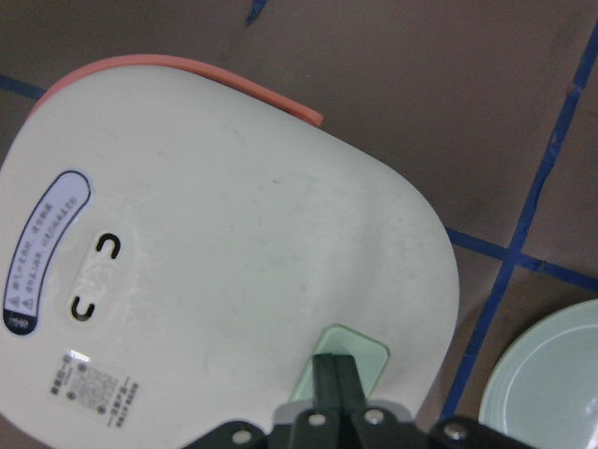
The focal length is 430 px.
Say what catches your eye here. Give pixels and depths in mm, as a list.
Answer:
- white rice cooker (206, 281): 152 mm

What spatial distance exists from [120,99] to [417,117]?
232 mm

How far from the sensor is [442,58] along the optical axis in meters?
0.32

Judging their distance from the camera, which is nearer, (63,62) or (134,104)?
(134,104)

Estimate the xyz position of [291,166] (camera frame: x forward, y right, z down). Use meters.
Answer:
(0.151, -0.004, -0.019)

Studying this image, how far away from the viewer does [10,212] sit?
0.504ft

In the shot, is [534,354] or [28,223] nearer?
[28,223]

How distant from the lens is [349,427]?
0.11 meters

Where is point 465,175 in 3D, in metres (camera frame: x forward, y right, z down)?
(0.329, 0.123, -0.035)

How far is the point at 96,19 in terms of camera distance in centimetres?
32.5

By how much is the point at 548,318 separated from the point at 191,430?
0.27 m

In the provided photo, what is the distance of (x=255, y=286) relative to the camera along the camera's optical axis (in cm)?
15.2

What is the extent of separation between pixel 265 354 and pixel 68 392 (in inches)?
2.92

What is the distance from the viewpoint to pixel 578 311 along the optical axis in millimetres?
314

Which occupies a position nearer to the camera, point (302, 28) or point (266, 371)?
point (266, 371)

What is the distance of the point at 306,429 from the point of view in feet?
0.36

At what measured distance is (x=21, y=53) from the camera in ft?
1.08

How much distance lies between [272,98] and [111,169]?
0.07 metres
